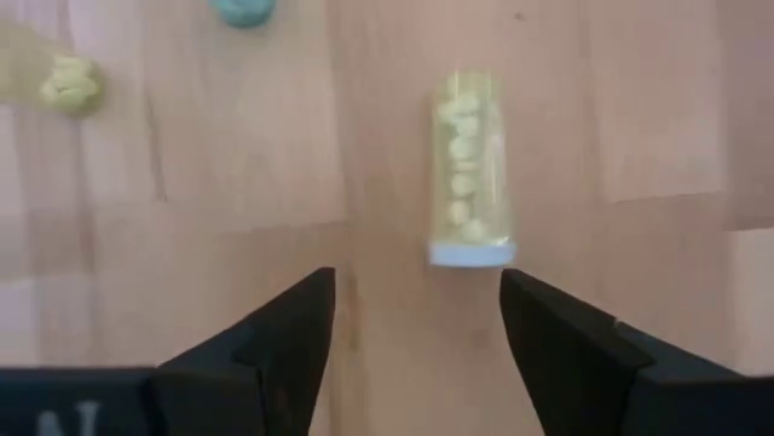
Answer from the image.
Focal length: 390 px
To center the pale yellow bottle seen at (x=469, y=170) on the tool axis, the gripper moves 1.9cm right and 2.2cm up.
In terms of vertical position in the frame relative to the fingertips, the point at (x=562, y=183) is further up.
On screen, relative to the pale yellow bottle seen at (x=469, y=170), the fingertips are lower.
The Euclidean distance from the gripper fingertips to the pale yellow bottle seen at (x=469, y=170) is 5.3cm.
